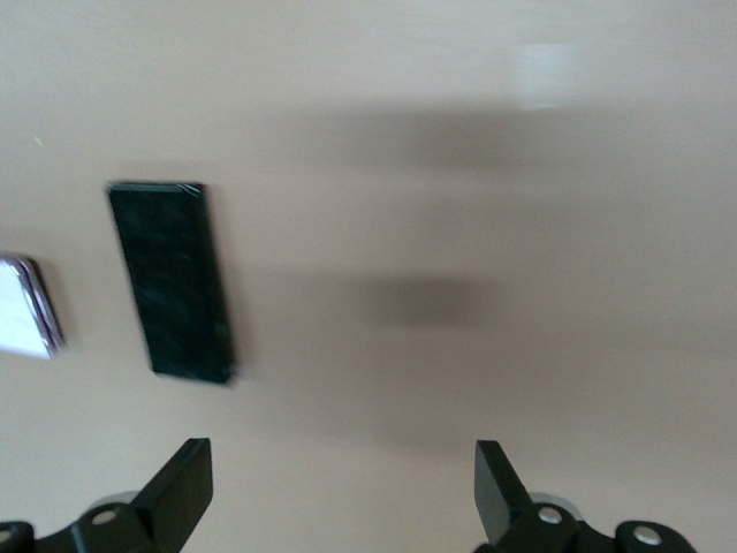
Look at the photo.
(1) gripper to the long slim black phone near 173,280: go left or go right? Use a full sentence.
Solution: Relative to the end effector, the long slim black phone near 173,280 falls on the left.
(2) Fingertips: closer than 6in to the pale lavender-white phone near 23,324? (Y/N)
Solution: N
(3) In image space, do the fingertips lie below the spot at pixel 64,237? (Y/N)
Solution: Y.
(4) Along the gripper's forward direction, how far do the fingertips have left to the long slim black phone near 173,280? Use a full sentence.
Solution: The fingertips would come level with the long slim black phone near 173,280 after a forward move of 6.7in.
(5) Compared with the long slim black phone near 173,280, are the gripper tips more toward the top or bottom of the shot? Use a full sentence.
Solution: The gripper tips are nearer the bottom of the shot than the long slim black phone near 173,280.
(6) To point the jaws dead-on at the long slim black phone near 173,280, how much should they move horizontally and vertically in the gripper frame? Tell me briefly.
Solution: You'd move 5.4in to the left and 1.9in up.
